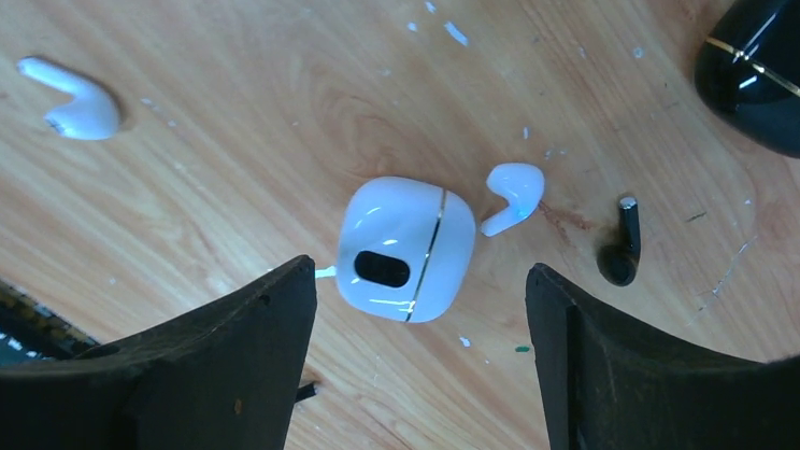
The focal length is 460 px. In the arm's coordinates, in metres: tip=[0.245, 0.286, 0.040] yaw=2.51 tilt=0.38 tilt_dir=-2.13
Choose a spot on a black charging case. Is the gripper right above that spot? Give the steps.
Black charging case: pixel (799, 54)
Where the gripper would land: (420, 265)
Error right in the picture ≈ 0.097 m
Error up in the picture ≈ 0.066 m
Picture right, in the arm's axes = (cos(yaw), sin(yaw)) = (cos(2.51), sin(2.51)) = (-0.807, 0.590)
Picture up, in the arm's axes = (-sin(yaw), cos(yaw)) = (-0.590, -0.807)
Move = error right × picture right + error up × picture up = 0.097 × (-0.807, 0.590) + 0.066 × (-0.590, -0.807) = (-0.117, 0.004) m
Goal = tip + move = (0.245, 0.286) + (-0.117, 0.004) = (0.128, 0.290) m
Distance to move = √((-0.117)² + 0.004²) = 0.117 m
Lined up (within 0.02 m)? 0.117 ≥ 0.02, so no
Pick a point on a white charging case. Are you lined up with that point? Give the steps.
White charging case: pixel (406, 239)
Where the gripper would land: (420, 265)
Error right in the picture ≈ -0.004 m
Error up in the picture ≈ 0.009 m
Picture right, in the arm's axes = (cos(yaw), sin(yaw)) = (cos(2.51), sin(2.51)) = (-0.807, 0.590)
Picture up, in the arm's axes = (-sin(yaw), cos(yaw)) = (-0.590, -0.807)
Move = error right × picture right + error up × picture up = -0.004 × (-0.807, 0.590) + 0.009 × (-0.590, -0.807) = (-0.002, -0.010) m
Goal = tip + move = (0.245, 0.286) + (-0.002, -0.010) = (0.243, 0.276) m
Distance to move = √((-0.002)² + (-0.010)²) = 0.010 m
Lined up (within 0.02 m)? 0.010 < 0.02, so yes
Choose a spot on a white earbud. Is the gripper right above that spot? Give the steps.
White earbud: pixel (517, 178)
Where the gripper would land: (420, 265)
Error right in the picture ≈ 0.031 m
Error up in the picture ≈ 0.025 m
Picture right, in the arm's axes = (cos(yaw), sin(yaw)) = (cos(2.51), sin(2.51)) = (-0.807, 0.590)
Picture up, in the arm's axes = (-sin(yaw), cos(yaw)) = (-0.590, -0.807)
Move = error right × picture right + error up × picture up = 0.031 × (-0.807, 0.590) + 0.025 × (-0.590, -0.807) = (-0.040, -0.002) m
Goal = tip + move = (0.245, 0.286) + (-0.040, -0.002) = (0.205, 0.284) m
Distance to move = √((-0.040)² + (-0.002)²) = 0.040 m
Lined up (within 0.02 m)? 0.040 ≥ 0.02, so no
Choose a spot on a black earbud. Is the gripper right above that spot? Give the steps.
Black earbud: pixel (618, 255)
Where the gripper would land: (420, 265)
Error right in the picture ≈ 0.069 m
Error up in the picture ≈ -0.005 m (measured parallel to the ground, though from here the point appears above the landing spot)
Picture right, in the arm's axes = (cos(yaw), sin(yaw)) = (cos(2.51), sin(2.51)) = (-0.807, 0.590)
Picture up, in the arm's axes = (-sin(yaw), cos(yaw)) = (-0.590, -0.807)
Move = error right × picture right + error up × picture up = 0.069 × (-0.807, 0.590) + (-0.005) × (-0.590, -0.807) = (-0.053, 0.045) m
Goal = tip + move = (0.245, 0.286) + (-0.053, 0.045) = (0.192, 0.331) m
Distance to move = √((-0.053)² + 0.045²) = 0.070 m
Lined up (within 0.02 m)? 0.070 ≥ 0.02, so no
